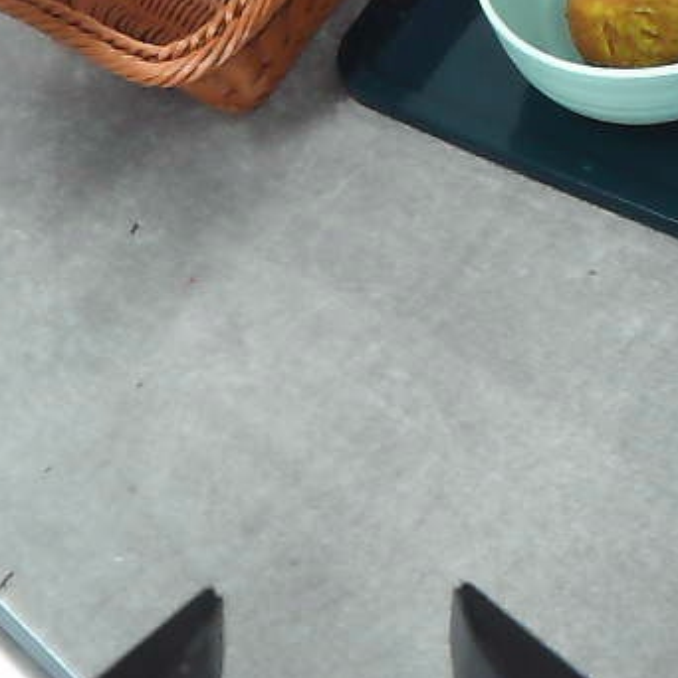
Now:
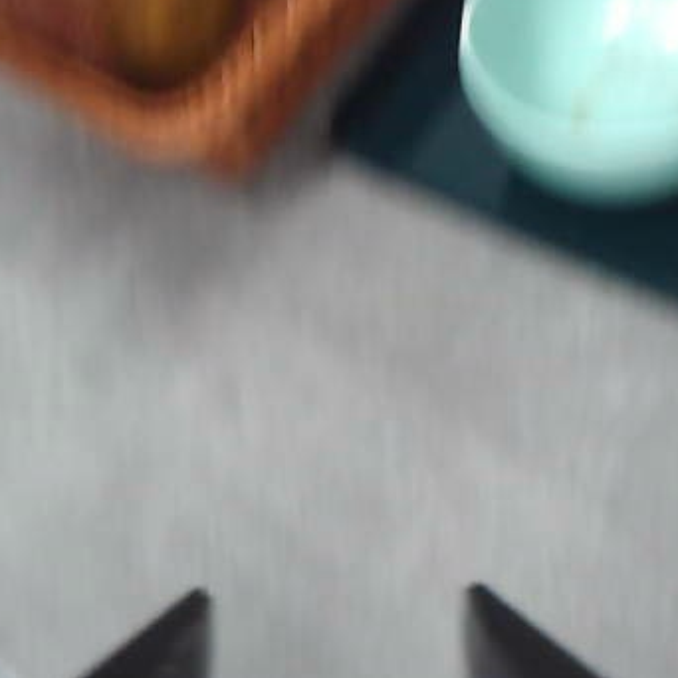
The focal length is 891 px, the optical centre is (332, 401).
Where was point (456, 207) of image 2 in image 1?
[466, 143]
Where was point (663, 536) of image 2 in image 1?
[677, 469]
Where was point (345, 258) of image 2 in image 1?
[352, 198]
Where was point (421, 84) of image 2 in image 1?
[429, 20]
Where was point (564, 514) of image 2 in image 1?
[575, 449]
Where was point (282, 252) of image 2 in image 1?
[288, 193]
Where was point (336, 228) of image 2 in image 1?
[342, 168]
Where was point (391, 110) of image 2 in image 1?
[399, 47]
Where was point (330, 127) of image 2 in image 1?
[336, 67]
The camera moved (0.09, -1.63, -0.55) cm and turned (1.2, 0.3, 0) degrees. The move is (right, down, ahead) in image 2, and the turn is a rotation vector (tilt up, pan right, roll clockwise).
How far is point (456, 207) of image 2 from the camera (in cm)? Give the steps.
Match in image 1: (466, 143)
Lens distortion: small
Corrected for the turn = (466, 143) rotated by (-1.2, -0.3, 0) degrees = (460, 163)
Shift in y = 163 − 207 = -44 px
Pixels from centre = 163 − 401 = -238 px
Depth = (focal length × move down − pixels from centre × move ahead) ÷ shift = (891 × (-1.63) − (-238) × (-0.55)) ÷ (-44) = (-1452.33 − 130.9) ÷ (-44) = -1583.23 ÷ (-44) = 36.0 cm
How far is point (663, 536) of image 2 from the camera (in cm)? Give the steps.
Match in image 1: (677, 469)
Lens distortion: small
Corrected for the turn = (677, 469) rotated by (-1.2, -0.3, 0) degrees = (672, 488)
Shift in y = 488 − 536 = -48 px
Pixels from centre = 488 − 401 = 87 px
Depth = (focal length × move down − pixels from centre × move ahead) ÷ shift = (891 × (-1.63) − 87 × (-0.55)) ÷ (-48) = (-1452.33 − (-47.85)) ÷ (-48) = -1404.48 ÷ (-48) = 29.3 cm
